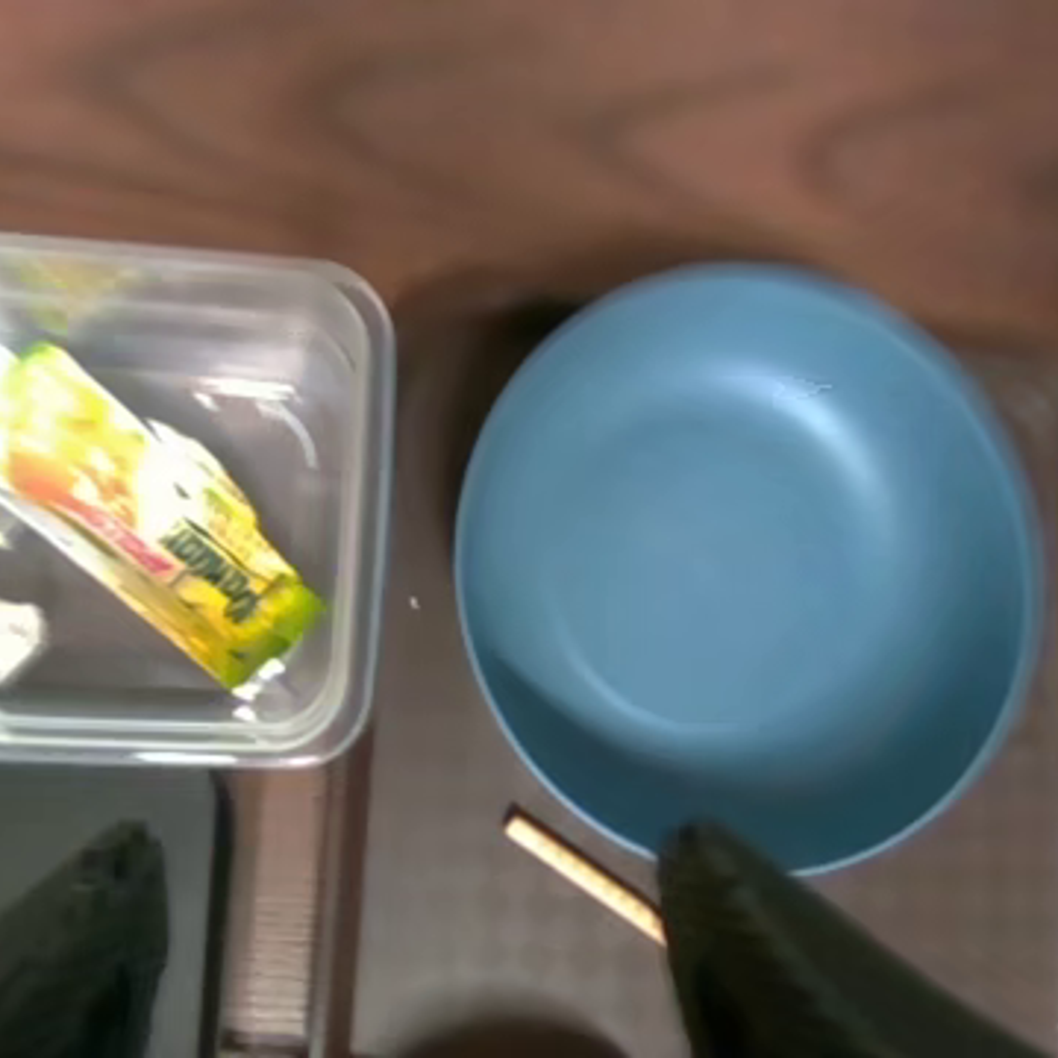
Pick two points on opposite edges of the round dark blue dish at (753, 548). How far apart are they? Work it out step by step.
Physical span ~ 20.3 cm
Edge pixels: (460, 525), (1042, 603)
Span in pixels = sqrt((1042 - 460)**2 + (603 - 525)**2) = 587 px
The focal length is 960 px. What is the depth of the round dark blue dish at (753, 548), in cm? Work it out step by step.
Distance from the camera = focal length * physical span / span in pixels = 960 * 20.3 / 587 = 33.2 cm
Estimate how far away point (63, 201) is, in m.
0.356
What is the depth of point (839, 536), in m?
0.366
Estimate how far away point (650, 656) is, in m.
0.355
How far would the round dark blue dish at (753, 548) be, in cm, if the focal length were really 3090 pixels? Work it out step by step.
Distance from the camera = focal length * physical span / span in pixels = 3090 * 20.3 / 587 = 106.9 cm
